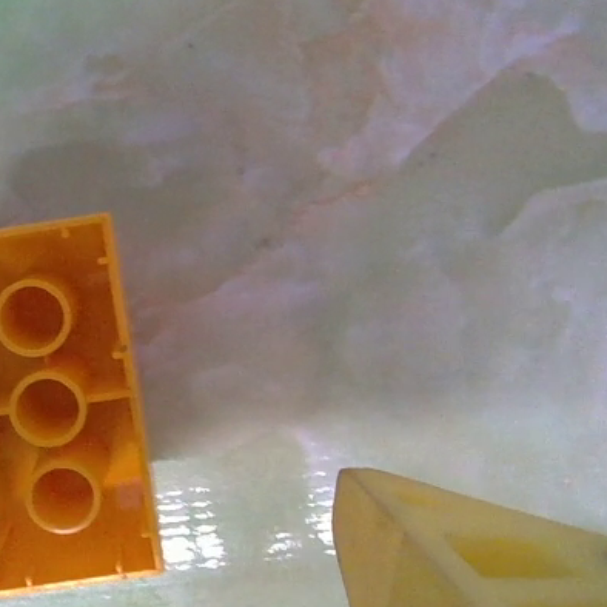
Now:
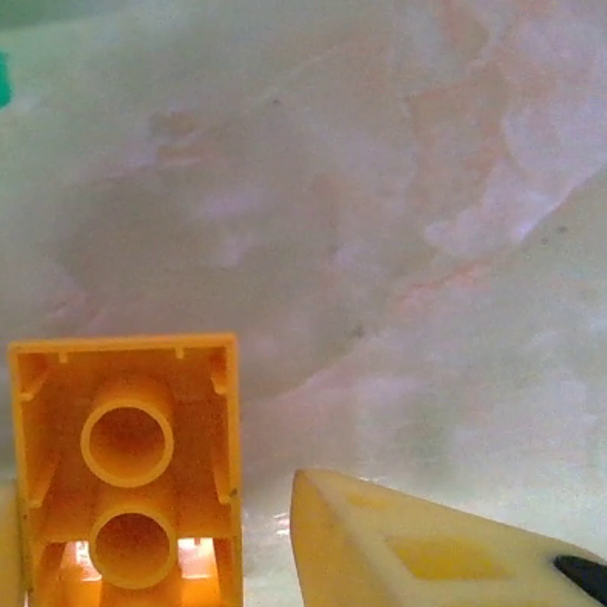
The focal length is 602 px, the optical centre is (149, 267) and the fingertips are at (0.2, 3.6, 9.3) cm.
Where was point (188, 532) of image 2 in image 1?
[97, 396]
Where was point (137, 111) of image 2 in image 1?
[75, 53]
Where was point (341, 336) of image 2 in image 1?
[249, 247]
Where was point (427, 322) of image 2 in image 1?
[322, 235]
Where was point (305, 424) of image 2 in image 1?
[220, 324]
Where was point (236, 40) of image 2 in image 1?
out of view
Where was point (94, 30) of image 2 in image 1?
out of view
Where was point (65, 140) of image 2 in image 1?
[13, 77]
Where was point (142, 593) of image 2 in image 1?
[59, 450]
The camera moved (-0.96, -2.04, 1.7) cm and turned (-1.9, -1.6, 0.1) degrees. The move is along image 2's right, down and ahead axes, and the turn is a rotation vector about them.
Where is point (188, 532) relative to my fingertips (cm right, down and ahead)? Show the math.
Same point in image 1: (97, 396)
Lens distortion: small
With the camera's turn undone = (97, 396) rotated by (1.9, 1.6, -0.1) degrees = (114, 375)
Shift in y = 375 - 532 = -157 px
Pixels from centre = 375 - 267 = 108 px
Depth = (focal length * move down - pixels from centre * move ahead) / shift = (602 * (-2.04) - 108 * 1.7) / (-157) = (-1228.08 - 183.6) / (-157) = -1411.68 / (-157) = 9.0 cm
Right of the camera = (x - centre x) * depth / focal length = (188 - 149) * 9.0 / 602 = 0.6 cm
Down from the camera = (y - centre y) * depth / focal length = (532 - 267) * 9.0 / 602 = 4.0 cm
From the fingertips = (right, down, depth) - fingertips = (0.6, 4.0, 9.0) - (0.2, 3.6, 9.3) = (0.4, 0.4, -0.3) cm
Would the fingertips close on that exact spot? yes
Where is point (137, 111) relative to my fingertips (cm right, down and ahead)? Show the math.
Same point in image 1: (75, 53)
Lens distortion: small
With the camera's turn undone = (75, 53) rotated by (1.9, 1.6, -0.1) degrees = (91, 31)
Shift in y = 31 - 111 = -80 px
Pixels from centre = 31 - 267 = -236 px
Depth = (focal length * move down - pixels from centre * move ahead) / shift = (602 * (-2.04) - (-236) * 1.7) / (-80) = (-1228.08 - (-401.2)) / (-80) = -826.88 / (-80) = 10.3 cm
Right of the camera = (x - centre x) * depth / focal length = (137 - 149) * 10.3 / 602 = -0.2 cm
Down from the camera = (y - centre y) * depth / focal length = (111 - 267) * 10.3 / 602 = -2.7 cm
From the fingertips = (right, down, depth) - fingertips = (-0.2, -2.7, 10.3) - (0.2, 3.6, 9.3) = (-0.4, -6.3, 1.0) cm
Would the fingertips close on that exact spot? no
